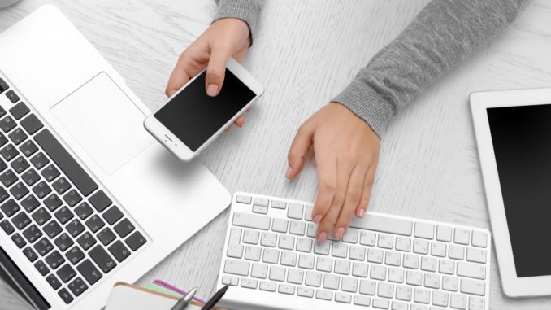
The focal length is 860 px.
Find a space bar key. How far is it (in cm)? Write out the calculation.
Pixel: (66, 162)
Opposite edges: (39, 133), (92, 191)
Size in the image = √((92 - 39)² + (191 - 133)²) = 79 px
Real size ≈ 9.3 cm
Distance = focal length · real size / size in the image = 860 · 9.3 / 79 = 101.2 cm
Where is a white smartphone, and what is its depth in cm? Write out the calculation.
Pixel: (202, 111)
Opposite edges: (158, 140), (253, 77)
Size in the image = √((253 - 158)² + (140 - 77)²) = 114 px
Real size ≈ 13.4 cm
Distance = focal length · real size / size in the image = 860 · 13.4 / 114 = 101.1 cm
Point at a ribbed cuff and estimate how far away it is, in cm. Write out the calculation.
Pixel: (366, 105)
Opposite edges: (345, 88), (388, 122)
Size in the image = √((388 - 345)² + (122 - 88)²) = 55 px
Real size ≈ 6.7 cm
Distance = focal length · real size / size in the image = 860 · 6.7 / 55 = 104.8 cm
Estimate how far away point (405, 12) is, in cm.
109.7
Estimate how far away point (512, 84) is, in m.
1.068
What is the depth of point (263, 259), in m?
1.014
